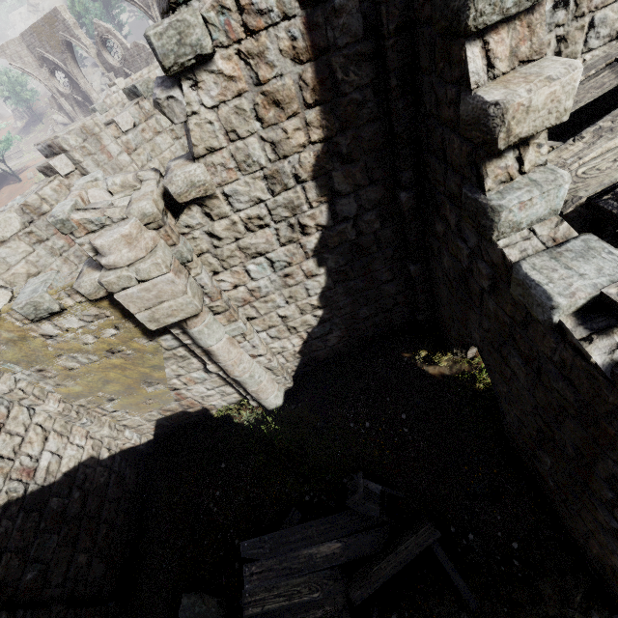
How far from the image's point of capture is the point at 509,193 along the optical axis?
132 inches

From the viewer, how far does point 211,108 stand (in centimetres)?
406

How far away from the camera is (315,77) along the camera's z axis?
407 cm

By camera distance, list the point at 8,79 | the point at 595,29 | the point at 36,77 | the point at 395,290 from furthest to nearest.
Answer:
the point at 8,79 → the point at 36,77 → the point at 395,290 → the point at 595,29

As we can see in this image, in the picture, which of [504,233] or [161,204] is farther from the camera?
[161,204]

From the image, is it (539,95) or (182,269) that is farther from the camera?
(182,269)

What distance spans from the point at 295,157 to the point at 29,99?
258ft

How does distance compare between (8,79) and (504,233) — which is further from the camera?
(8,79)

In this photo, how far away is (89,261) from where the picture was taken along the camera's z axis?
5707 mm

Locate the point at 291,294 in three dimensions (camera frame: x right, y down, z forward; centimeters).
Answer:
(-38, -30, 655)

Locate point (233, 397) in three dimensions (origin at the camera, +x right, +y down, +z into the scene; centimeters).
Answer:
(-215, 250, 875)

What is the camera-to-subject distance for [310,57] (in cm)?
392

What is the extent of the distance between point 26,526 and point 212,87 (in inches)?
336

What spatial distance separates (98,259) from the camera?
459cm

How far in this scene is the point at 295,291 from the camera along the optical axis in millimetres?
6508

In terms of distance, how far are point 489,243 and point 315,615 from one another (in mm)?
6550

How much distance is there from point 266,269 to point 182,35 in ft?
11.4

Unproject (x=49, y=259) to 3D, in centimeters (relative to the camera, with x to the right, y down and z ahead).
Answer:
(-674, -129, 803)

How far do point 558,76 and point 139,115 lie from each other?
11005 millimetres

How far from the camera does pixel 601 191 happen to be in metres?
3.38

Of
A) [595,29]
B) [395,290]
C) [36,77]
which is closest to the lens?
[595,29]

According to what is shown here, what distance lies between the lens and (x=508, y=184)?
11.3 ft

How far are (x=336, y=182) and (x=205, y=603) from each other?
26.8 ft
